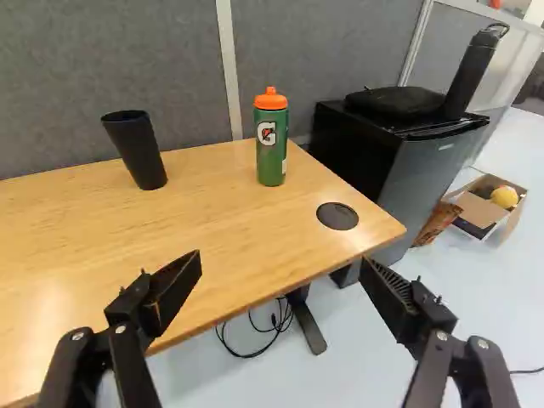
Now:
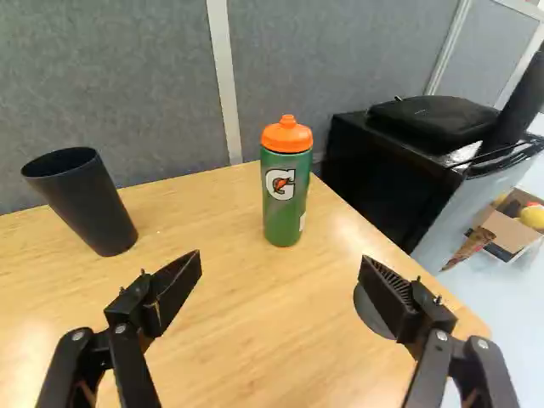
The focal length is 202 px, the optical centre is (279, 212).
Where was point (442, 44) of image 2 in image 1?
[409, 44]
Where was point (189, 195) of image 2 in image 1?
[202, 158]
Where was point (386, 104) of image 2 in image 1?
[358, 93]
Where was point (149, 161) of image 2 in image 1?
[170, 133]
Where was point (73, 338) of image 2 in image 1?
on the gripper
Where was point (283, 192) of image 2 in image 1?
[269, 139]
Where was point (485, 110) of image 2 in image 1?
[436, 95]
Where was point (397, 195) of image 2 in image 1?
[364, 161]
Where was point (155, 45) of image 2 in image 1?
[180, 44]
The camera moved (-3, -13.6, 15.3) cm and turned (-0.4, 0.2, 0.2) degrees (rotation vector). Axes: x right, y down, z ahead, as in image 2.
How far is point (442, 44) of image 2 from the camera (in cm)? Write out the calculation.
Same point in image 1: (409, 44)
Lens distortion: too large to triangulate
Depth ≈ 71.9 cm
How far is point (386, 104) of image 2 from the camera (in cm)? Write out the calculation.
Same point in image 1: (358, 93)
Lens distortion: small
With the camera's turn undone = (358, 93) rotated by (0.4, -0.2, -0.2) degrees = (357, 91)
Parallax in x = 357 − 386 = -29 px
Pixels from centre = 357 − 279 = 78 px
Depth = (focal length × move right − pixels from centre × move ahead) / parallax = (202 × (-3) − 78 × 15.3) / (-29) = (-606 − 1193.4) / (-29) = -1799.4 / (-29) = 62.0 cm
